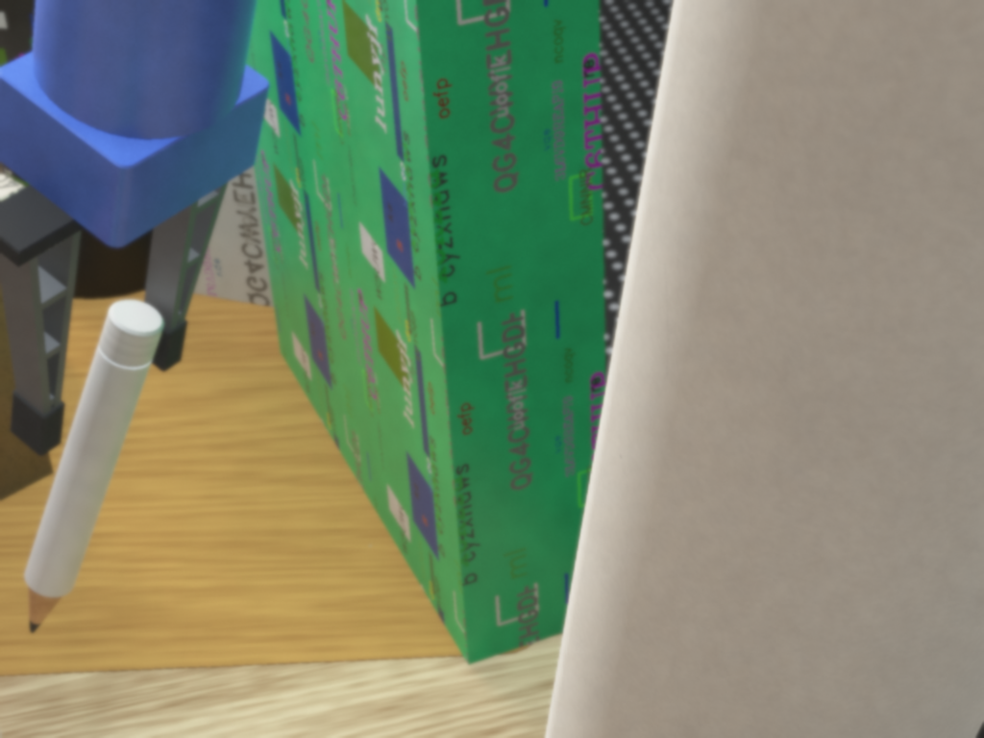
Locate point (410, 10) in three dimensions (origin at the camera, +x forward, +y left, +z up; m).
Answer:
(0.528, 0.023, 0.102)

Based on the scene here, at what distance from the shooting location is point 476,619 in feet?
2.166

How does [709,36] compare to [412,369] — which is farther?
[412,369]

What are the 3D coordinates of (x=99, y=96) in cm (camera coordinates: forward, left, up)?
(48.1, 10.1, 7.0)

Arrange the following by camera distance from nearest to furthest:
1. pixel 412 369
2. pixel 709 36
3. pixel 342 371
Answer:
pixel 709 36
pixel 412 369
pixel 342 371

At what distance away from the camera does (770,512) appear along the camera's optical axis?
0.179 metres

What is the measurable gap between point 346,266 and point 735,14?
535mm

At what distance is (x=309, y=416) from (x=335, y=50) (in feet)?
0.740

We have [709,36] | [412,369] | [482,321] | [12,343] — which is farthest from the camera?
[412,369]

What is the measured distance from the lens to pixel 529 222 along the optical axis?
578mm

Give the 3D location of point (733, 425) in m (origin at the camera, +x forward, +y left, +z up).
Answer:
(0.176, -0.023, -0.005)

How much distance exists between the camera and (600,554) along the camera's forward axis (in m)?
0.212

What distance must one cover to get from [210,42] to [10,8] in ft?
1.172

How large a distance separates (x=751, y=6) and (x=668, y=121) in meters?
0.022

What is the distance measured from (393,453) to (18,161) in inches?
8.59

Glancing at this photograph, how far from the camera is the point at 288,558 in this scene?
72.5 cm

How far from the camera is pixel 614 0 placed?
9.537ft

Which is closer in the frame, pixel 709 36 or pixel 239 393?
pixel 709 36

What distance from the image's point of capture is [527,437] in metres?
0.624

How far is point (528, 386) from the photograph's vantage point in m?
0.613

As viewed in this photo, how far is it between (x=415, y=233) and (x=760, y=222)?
430mm

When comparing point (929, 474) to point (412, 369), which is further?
point (412, 369)

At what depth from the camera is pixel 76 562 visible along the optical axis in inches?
25.64
